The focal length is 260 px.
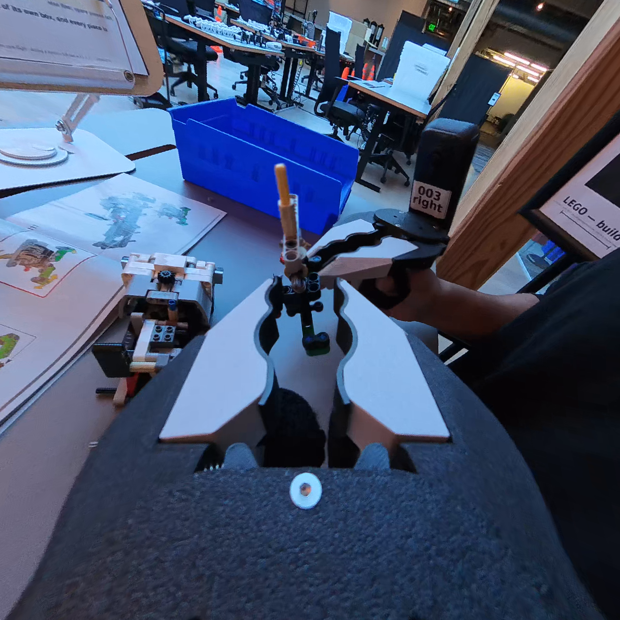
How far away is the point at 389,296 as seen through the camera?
0.238 metres

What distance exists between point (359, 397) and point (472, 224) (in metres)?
0.822

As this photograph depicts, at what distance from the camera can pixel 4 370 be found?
0.200 metres

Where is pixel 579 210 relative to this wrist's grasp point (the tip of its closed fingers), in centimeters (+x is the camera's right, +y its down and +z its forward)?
(48.3, -16.5, 31.5)

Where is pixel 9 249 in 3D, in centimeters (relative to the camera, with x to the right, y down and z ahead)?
(-28.9, -5.8, 25.0)

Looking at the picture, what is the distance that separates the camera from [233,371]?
0.080 m

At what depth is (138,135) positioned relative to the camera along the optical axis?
0.523 meters

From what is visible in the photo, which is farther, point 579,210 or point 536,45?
point 536,45

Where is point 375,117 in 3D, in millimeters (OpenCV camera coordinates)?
(818, -2417, 3270)

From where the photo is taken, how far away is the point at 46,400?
19.8 cm

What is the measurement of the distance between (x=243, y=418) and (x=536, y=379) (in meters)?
0.308

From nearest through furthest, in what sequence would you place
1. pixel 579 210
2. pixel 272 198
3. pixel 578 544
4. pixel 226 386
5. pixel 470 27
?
1. pixel 226 386
2. pixel 578 544
3. pixel 272 198
4. pixel 579 210
5. pixel 470 27

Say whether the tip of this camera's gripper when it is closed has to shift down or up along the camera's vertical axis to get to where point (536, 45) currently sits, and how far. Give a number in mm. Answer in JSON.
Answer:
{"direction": "up", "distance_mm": 4608}

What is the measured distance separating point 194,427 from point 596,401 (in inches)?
11.83

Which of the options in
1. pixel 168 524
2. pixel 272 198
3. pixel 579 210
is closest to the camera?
pixel 168 524

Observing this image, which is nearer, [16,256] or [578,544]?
[578,544]

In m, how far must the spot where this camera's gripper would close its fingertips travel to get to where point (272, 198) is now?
0.339

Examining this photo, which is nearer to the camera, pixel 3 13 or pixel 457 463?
pixel 457 463

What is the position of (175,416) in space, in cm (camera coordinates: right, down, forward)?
(-3.5, 2.7, 6.7)

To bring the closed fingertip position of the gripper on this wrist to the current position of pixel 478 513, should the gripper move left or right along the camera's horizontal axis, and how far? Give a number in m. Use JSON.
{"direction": "right", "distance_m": 0.031}

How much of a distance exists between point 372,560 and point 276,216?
1.554 ft

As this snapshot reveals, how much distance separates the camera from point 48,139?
0.415 metres

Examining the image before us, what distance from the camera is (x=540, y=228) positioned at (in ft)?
1.700

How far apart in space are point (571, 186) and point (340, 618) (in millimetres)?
694

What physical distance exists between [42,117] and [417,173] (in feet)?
9.181

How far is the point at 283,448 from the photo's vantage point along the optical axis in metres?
0.213

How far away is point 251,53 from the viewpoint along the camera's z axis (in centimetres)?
285.5
